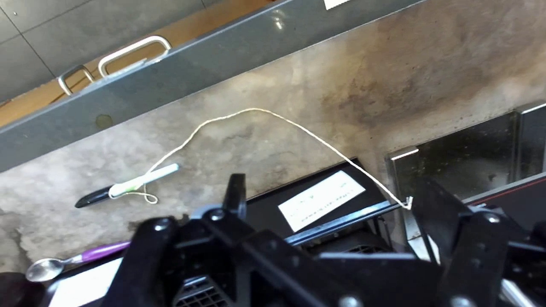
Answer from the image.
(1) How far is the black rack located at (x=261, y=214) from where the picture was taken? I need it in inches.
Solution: 15.6 inches
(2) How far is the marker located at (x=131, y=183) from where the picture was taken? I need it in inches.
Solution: 15.4 inches
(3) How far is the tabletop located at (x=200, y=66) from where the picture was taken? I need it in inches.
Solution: 13.3 inches
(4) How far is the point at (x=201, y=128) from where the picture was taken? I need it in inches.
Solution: 14.7 inches
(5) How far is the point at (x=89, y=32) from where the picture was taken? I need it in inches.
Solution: 41.4 inches
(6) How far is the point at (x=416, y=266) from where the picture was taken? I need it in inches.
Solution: 3.6 inches
